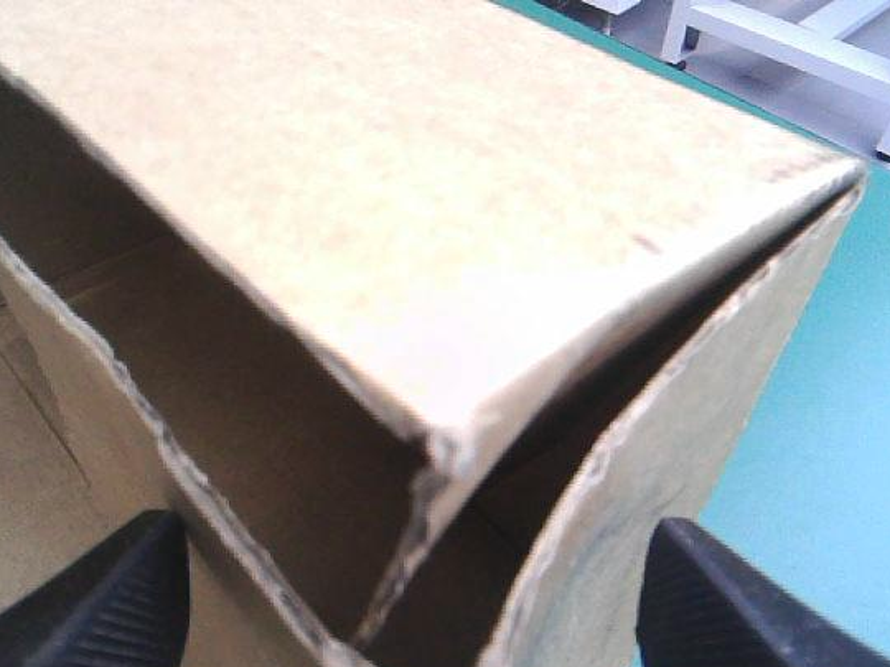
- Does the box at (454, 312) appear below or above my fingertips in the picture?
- Above.
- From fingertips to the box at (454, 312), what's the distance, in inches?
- 1.7 in.
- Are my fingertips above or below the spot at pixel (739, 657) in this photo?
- Above.
